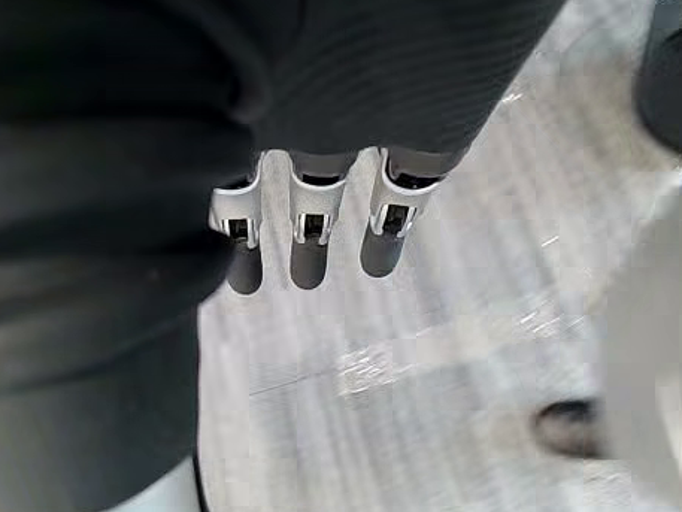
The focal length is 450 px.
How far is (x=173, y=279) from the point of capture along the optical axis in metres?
0.058

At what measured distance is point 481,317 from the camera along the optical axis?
59.8 centimetres

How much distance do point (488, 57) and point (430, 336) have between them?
0.563 meters

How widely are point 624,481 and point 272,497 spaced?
43.4 centimetres

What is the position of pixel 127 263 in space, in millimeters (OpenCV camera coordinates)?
(-26, 1, 53)

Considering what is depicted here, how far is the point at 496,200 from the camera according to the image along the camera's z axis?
2.095ft

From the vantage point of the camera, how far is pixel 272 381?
669 mm

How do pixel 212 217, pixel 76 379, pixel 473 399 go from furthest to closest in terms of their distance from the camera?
pixel 473 399 > pixel 212 217 > pixel 76 379

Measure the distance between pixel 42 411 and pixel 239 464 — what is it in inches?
26.77

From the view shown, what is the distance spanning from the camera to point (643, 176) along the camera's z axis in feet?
1.941

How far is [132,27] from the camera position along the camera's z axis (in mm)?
43

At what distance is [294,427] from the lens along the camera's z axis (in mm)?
636

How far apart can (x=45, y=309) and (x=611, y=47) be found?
760 mm

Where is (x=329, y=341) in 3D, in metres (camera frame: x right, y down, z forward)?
(-0.018, 0.124, 0.655)

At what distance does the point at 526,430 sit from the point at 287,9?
589mm

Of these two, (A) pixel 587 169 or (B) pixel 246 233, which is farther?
(A) pixel 587 169

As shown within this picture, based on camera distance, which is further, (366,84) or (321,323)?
(321,323)

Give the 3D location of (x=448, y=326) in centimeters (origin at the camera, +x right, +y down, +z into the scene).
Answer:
(13.9, 9.3, 60.7)

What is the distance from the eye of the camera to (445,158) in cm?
10.5

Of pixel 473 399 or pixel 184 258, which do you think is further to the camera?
pixel 473 399

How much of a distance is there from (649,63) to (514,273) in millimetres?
283

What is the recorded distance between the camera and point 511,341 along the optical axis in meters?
0.579

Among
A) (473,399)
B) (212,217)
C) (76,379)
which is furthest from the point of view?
(473,399)
